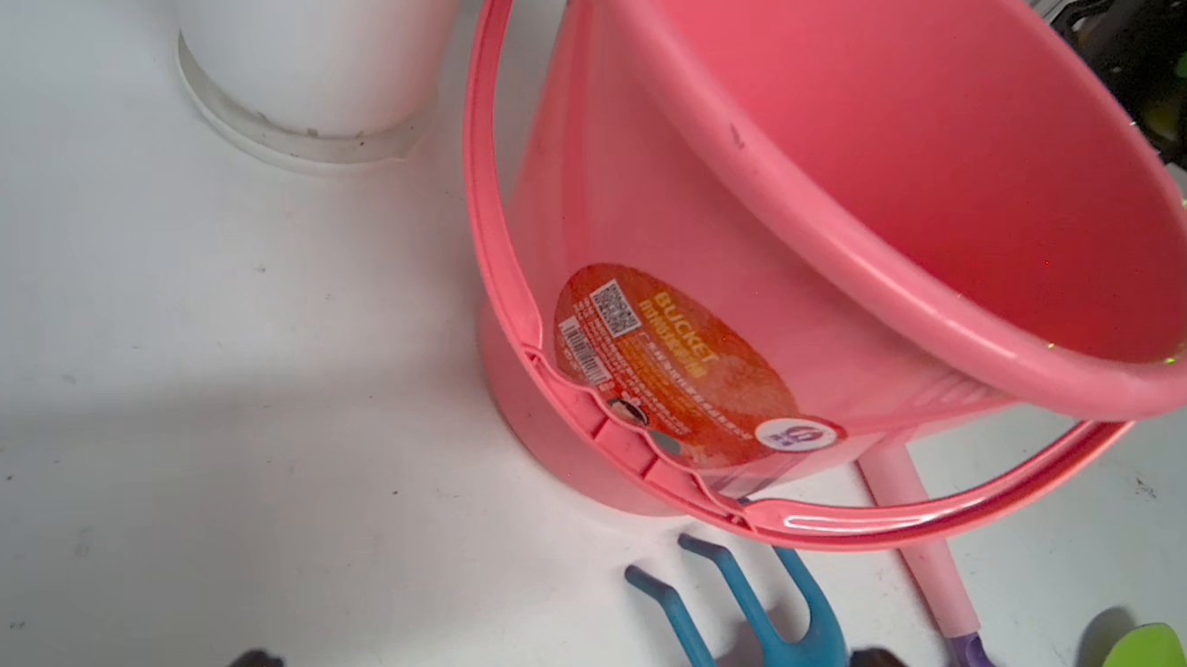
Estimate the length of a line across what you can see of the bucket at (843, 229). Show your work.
Physical size ~ 22.0 cm
Opposite edges: (468, 181), (1171, 181)
Apparent size = 1171 - 468 = 703 px
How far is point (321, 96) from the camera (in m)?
0.245
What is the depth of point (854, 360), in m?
0.133
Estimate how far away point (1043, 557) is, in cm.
35.9
